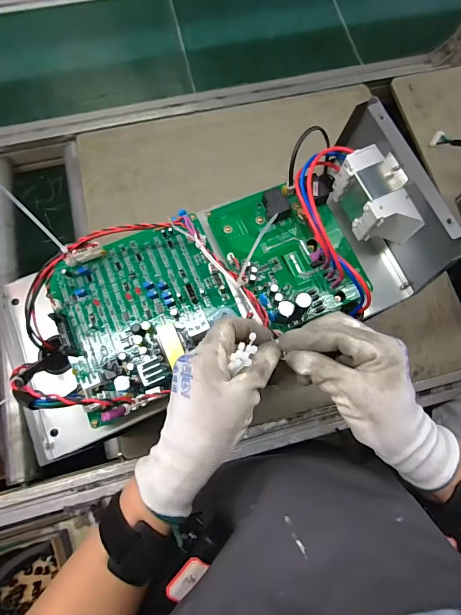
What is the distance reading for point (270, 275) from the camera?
1.284 feet

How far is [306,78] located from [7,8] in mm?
660

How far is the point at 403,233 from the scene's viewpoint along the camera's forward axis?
1.173ft

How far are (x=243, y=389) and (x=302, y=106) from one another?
678mm

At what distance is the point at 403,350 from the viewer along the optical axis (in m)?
0.26

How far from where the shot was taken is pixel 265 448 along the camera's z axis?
0.54m

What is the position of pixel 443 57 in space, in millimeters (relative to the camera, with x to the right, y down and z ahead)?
(444, -522, 699)

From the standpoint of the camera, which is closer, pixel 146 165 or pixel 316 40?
pixel 146 165

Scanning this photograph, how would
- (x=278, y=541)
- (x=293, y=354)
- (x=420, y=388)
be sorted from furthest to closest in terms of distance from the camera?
(x=420, y=388)
(x=293, y=354)
(x=278, y=541)

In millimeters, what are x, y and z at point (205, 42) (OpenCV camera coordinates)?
(-52, -561, 737)

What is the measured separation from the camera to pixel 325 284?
0.39 metres

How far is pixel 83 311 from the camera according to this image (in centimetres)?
38.1

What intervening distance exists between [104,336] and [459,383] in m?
0.56

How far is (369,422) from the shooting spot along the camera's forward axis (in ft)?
0.82

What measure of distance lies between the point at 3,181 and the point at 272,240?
0.59 metres

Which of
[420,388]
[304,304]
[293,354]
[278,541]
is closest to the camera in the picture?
[278,541]

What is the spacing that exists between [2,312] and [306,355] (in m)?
0.34

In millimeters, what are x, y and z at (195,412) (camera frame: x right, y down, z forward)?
(-24, 74, 251)

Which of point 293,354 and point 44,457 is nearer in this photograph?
point 293,354

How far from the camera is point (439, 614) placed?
175mm

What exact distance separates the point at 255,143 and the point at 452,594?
0.70m

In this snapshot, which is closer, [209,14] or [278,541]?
[278,541]

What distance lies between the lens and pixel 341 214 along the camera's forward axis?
0.41 meters
